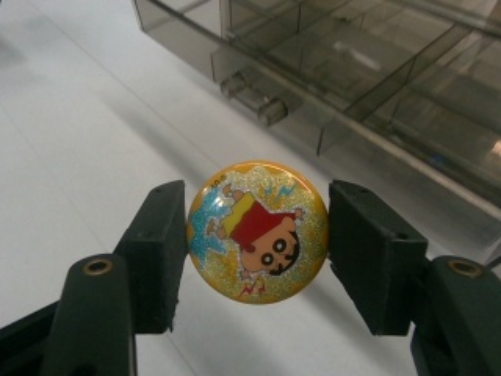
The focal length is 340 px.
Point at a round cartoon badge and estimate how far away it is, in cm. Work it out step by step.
Pixel: (257, 216)
Edge pixels: (257, 162), (257, 303)
Span in the image = 303 - 162 = 141 px
Physical span ~ 3.6 cm
Distance = focal length * physical span / span in the image = 340 * 3.6 / 141 = 8.7 cm
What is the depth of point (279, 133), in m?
0.254
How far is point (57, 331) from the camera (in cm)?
5.1
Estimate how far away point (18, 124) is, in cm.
27.7
